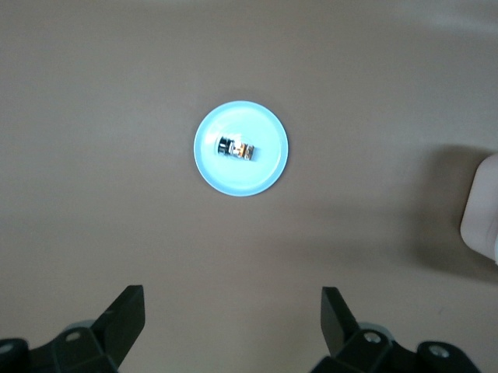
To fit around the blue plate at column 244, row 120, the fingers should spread 19 centimetres.
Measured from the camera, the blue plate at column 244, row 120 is 60 centimetres away.
